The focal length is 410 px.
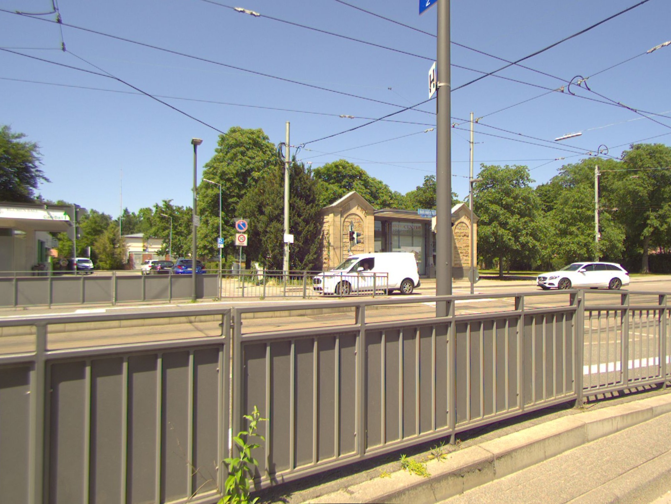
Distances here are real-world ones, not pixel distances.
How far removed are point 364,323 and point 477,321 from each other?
2792 mm

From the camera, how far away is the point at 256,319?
1007 centimetres

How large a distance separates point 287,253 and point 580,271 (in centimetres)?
1585

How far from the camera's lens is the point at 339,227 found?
2445cm

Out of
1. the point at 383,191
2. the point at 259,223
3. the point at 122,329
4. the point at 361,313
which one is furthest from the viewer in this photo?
the point at 383,191

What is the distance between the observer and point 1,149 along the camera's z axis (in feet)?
80.2

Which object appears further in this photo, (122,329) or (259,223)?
(259,223)

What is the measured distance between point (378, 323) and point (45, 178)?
96.5ft

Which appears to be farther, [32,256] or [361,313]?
[32,256]

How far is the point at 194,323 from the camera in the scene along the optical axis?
954 cm

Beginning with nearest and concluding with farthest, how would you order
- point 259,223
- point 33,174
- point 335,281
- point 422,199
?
1. point 335,281
2. point 259,223
3. point 33,174
4. point 422,199

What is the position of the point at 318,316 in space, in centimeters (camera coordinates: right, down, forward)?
(-43, 162, 1083)

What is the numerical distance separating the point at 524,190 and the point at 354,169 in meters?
18.8

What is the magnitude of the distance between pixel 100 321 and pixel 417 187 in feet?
119

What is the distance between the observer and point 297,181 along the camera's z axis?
79.8ft

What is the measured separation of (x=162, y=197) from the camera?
5867 centimetres

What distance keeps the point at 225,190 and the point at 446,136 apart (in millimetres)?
36376

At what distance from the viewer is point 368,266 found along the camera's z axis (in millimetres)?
17210

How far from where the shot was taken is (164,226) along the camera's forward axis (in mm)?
58841

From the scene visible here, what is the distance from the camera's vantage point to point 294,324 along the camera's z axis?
30.8ft

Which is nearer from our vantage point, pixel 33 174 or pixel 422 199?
pixel 33 174

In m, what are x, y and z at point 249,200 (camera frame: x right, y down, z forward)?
(-4.95, -2.83, 24.13)

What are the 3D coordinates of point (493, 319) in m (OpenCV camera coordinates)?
(3.91, 1.60, 10.00)
